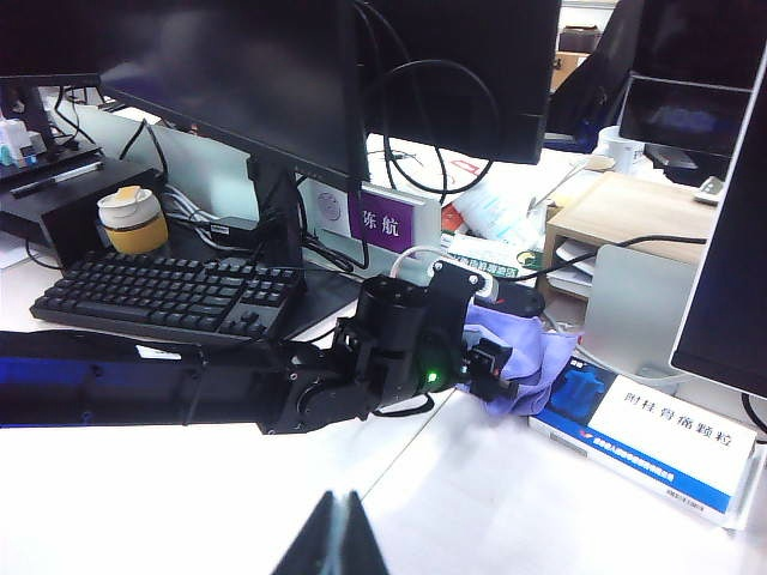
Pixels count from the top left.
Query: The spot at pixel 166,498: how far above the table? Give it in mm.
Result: 0
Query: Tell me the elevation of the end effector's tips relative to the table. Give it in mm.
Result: 379
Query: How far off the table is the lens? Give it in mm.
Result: 465
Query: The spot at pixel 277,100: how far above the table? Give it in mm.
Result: 311
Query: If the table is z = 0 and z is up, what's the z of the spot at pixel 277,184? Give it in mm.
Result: 184
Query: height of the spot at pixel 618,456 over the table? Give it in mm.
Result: 18
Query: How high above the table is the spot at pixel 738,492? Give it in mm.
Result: 21
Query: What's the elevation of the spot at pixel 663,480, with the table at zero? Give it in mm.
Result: 19
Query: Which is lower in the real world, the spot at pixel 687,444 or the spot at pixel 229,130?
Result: spot at pixel 687,444
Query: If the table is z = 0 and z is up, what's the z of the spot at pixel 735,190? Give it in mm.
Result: 305
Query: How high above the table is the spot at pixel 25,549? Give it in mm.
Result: 0
